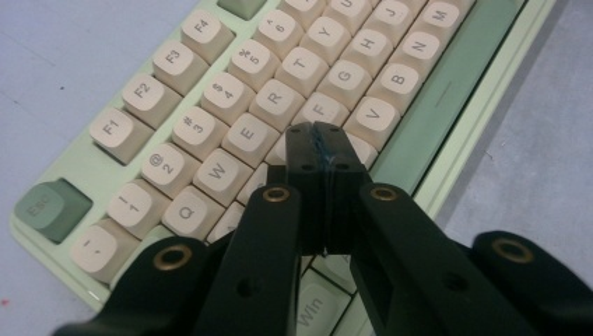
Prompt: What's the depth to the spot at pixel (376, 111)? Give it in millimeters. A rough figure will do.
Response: 118

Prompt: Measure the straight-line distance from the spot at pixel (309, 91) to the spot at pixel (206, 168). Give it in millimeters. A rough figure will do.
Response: 53

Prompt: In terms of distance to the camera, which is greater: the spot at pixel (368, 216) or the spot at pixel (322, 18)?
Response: spot at pixel (322, 18)

